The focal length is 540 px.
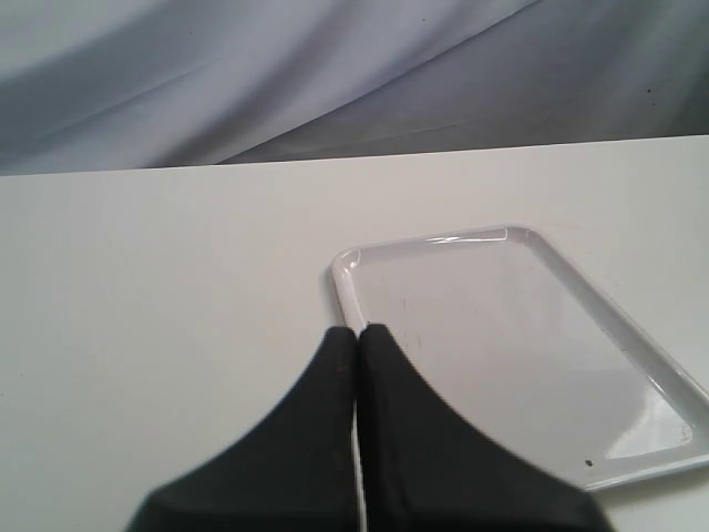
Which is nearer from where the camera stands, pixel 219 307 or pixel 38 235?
pixel 219 307

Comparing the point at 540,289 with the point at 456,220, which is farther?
the point at 456,220

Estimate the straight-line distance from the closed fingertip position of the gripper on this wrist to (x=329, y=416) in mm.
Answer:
42

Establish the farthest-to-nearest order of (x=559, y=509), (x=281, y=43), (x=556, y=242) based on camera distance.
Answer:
1. (x=281, y=43)
2. (x=556, y=242)
3. (x=559, y=509)

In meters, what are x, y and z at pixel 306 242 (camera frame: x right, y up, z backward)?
(-0.043, -0.001, -0.504)

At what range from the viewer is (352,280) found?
1.472 feet

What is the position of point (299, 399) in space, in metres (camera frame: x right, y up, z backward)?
(-0.008, -0.024, -0.084)

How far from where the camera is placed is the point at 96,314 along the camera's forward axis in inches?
16.77

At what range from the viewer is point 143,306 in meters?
0.432

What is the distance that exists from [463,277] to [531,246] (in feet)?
0.254

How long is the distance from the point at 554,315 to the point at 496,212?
163mm

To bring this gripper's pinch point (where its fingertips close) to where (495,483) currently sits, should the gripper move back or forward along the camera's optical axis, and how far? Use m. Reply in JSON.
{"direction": "back", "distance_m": 0.060}

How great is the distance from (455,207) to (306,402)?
0.487 metres

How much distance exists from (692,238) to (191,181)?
1.669 ft

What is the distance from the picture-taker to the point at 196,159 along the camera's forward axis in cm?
77.4

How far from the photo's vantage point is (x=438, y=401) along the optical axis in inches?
3.25

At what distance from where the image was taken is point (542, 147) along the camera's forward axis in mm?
682

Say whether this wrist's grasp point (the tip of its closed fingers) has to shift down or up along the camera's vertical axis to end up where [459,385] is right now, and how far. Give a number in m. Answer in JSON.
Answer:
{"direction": "down", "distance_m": 0.060}

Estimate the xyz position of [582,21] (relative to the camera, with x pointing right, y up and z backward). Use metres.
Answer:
(0.318, 0.304, -0.764)

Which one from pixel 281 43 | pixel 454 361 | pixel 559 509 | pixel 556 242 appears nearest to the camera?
pixel 559 509

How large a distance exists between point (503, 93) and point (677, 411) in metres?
0.588

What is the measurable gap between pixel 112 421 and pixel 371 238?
260 millimetres

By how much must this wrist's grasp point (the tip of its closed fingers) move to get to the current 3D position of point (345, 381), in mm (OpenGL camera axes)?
(-3, 8, 29)

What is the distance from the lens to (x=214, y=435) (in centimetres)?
32.7

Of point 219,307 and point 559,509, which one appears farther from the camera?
point 219,307

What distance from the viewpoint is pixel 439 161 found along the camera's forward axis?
658mm

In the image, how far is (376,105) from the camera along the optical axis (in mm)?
802
